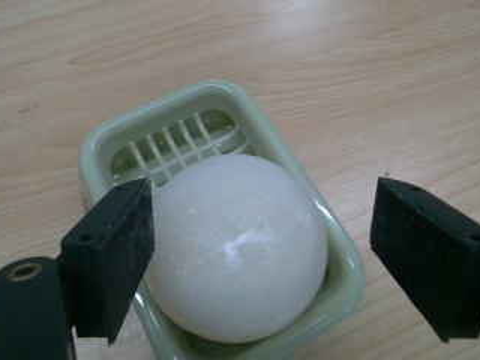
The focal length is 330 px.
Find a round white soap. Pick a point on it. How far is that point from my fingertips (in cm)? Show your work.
Where the fingertips would meet: at (255, 201), depth ≈ 11.4 cm
Round white soap: at (236, 272), depth ≈ 10.2 cm
Ahead = object depth − fingertip depth = 10.2 − 11.4 = -1.2 cm
Right of the fingertips ≈ -0.7 cm
Down from the fingertips ≈ 2.1 cm
Straight-line distance = √(ahead² + right² + down²) = √((-1.2)² + (-0.7)² + 2.1²) = 2.5 cm
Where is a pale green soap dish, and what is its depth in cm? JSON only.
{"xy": [204, 122], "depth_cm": 16.2}
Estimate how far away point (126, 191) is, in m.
0.087
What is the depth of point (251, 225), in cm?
10.7
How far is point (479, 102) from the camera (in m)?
0.194
